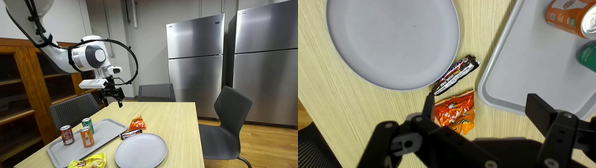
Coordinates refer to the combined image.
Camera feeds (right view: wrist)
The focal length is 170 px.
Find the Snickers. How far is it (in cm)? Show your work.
Pixel: (456, 76)
Opposite edges: (431, 92), (475, 58)
Span in pixels = sqrt((475 - 431)^2 + (92 - 58)^2) = 56 px
True span: about 12.5 cm
Distance = focal length * true span / span in pixels = 170 * 12.5 / 56 = 37.9 cm
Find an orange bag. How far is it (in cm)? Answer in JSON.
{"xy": [458, 110], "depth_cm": 40.2}
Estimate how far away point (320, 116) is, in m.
0.47
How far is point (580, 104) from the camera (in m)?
0.44
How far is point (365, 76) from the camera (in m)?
0.39
